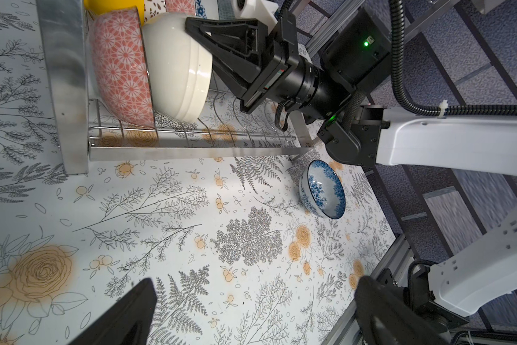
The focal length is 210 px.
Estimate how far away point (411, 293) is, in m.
0.400
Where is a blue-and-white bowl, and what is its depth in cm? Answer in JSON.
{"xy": [323, 197], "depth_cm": 46.4}
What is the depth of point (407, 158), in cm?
25.0
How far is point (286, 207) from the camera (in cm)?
40.9
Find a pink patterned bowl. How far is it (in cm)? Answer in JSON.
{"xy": [119, 61], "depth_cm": 17.9}
